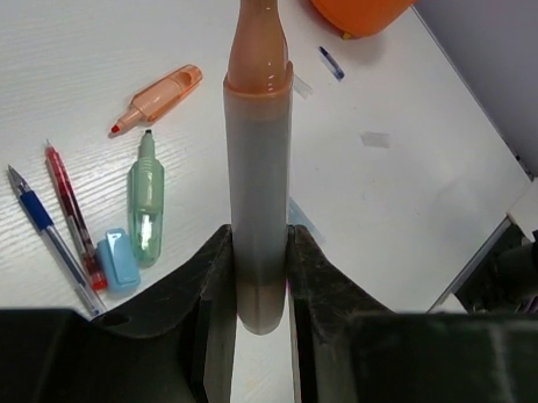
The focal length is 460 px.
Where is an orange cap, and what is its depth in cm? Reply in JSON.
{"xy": [157, 98], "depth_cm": 40.4}
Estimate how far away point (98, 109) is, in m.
0.382
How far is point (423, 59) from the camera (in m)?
0.715
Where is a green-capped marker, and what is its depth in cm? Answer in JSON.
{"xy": [146, 171], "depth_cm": 37.1}
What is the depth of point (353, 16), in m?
0.575
